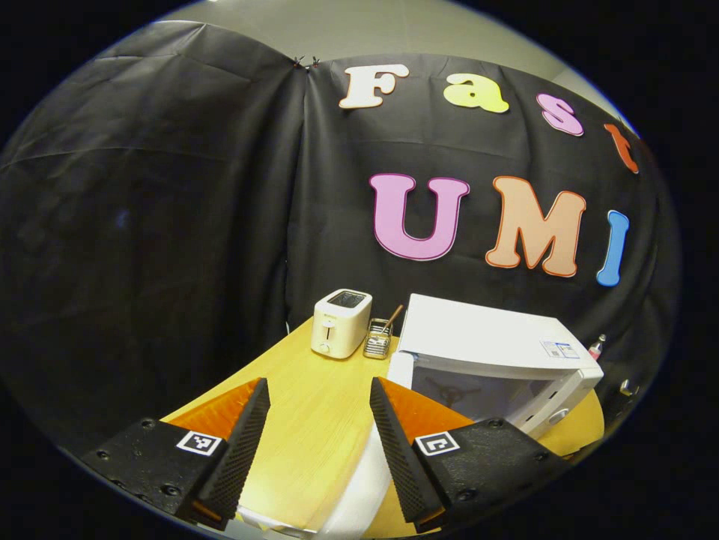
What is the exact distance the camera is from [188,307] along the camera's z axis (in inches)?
19.95

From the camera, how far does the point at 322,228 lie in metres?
0.817

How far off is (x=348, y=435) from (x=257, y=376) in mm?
263

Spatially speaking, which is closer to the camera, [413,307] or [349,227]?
[413,307]

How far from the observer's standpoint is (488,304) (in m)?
0.681

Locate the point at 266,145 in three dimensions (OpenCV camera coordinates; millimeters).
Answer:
(-297, -487, 662)

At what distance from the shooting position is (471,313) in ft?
1.429

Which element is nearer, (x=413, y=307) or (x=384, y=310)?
(x=413, y=307)

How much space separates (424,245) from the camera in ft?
2.385

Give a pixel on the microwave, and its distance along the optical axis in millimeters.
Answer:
(479,338), 343 millimeters

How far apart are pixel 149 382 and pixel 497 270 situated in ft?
3.478

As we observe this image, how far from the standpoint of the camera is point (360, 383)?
51.4 cm

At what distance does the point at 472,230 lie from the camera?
655 millimetres

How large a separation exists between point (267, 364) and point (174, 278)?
0.343 metres

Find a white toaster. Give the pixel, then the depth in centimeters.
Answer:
(340, 322), 57.3 centimeters

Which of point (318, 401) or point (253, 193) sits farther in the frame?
point (253, 193)

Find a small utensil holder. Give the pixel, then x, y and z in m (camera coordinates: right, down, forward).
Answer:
[376, 340], at (0.052, 0.223, 0.642)

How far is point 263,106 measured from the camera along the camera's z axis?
59.5 cm

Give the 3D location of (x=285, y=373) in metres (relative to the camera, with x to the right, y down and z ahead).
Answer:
(-0.169, 0.282, 0.504)

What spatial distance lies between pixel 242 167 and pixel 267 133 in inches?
7.68
